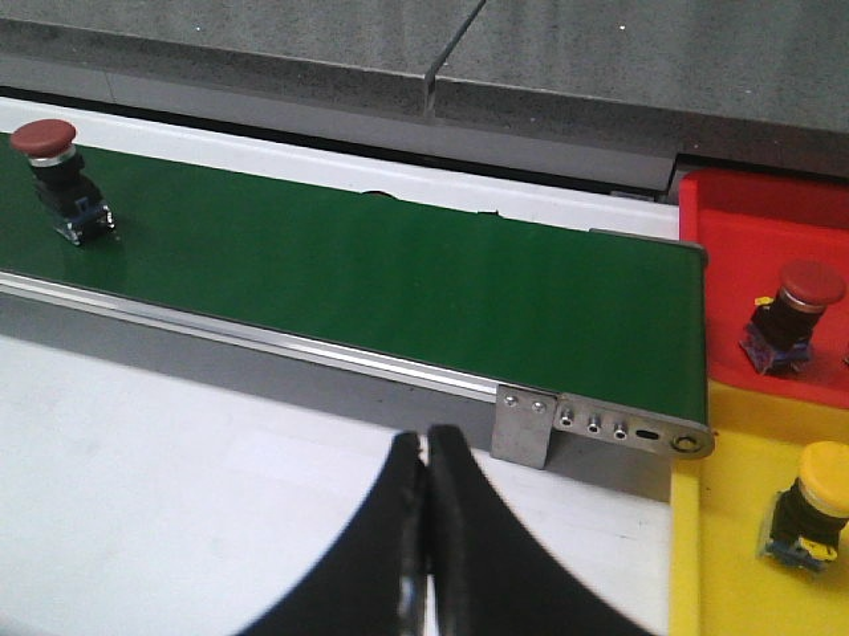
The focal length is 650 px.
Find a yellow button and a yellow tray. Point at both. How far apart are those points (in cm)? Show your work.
Yellow button: at (824, 463), depth ≈ 31.1 cm
Yellow tray: at (730, 590), depth ≈ 34.1 cm
Difference across the image ≈ 7.9 cm
Depth difference = 34.1 - 31.1 = 3.0 cm
Distance = √(difference across the image² + depth difference²) = √(7.9² + 3.0²) = 8.5 cm
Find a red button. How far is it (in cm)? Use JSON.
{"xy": [812, 281], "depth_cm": 40.2}
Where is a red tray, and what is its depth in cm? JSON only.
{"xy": [756, 221], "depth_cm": 57.1}
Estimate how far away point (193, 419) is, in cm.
42.8
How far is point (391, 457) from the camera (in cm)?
9.8
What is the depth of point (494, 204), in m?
0.60
